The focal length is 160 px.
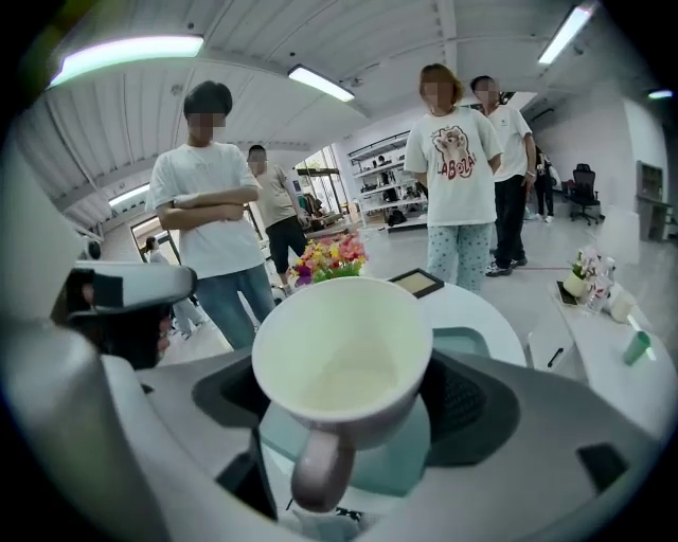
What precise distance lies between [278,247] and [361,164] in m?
3.141

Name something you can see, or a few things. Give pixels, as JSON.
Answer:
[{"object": "cup", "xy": [345, 348]}]

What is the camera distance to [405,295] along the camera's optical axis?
71 mm

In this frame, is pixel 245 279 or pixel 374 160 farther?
pixel 374 160

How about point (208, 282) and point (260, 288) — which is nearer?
point (208, 282)

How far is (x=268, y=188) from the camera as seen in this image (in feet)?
4.389

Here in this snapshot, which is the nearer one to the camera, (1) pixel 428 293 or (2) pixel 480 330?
(2) pixel 480 330

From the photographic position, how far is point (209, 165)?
1.571ft

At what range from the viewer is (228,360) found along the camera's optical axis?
0.049 meters

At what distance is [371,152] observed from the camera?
2.907 meters

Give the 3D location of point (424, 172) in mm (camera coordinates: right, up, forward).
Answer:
(454, 550, 761)

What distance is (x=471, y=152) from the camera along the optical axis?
0.504 meters

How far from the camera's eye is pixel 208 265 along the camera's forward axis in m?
0.485

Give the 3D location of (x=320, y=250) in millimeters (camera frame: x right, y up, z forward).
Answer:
(-46, 40, 319)

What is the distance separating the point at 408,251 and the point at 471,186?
1.693 metres

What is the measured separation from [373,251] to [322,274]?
2388 mm

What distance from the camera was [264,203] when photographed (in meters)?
1.404

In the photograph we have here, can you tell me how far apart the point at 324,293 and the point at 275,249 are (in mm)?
1692
